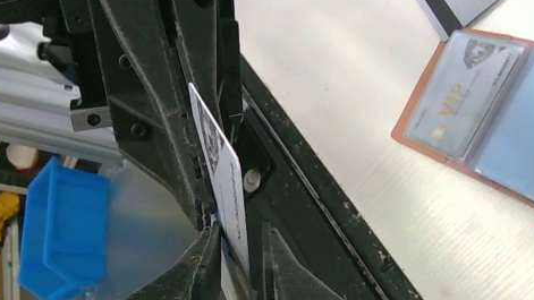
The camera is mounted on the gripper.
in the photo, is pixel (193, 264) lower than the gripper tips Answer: Yes.
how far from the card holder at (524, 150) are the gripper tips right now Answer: The gap between the jaw tips and the card holder at (524, 150) is about 238 millimeters.
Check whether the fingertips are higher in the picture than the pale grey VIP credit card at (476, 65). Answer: No.
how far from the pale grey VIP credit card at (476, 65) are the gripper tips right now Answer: The gap between the jaw tips and the pale grey VIP credit card at (476, 65) is about 273 millimeters.
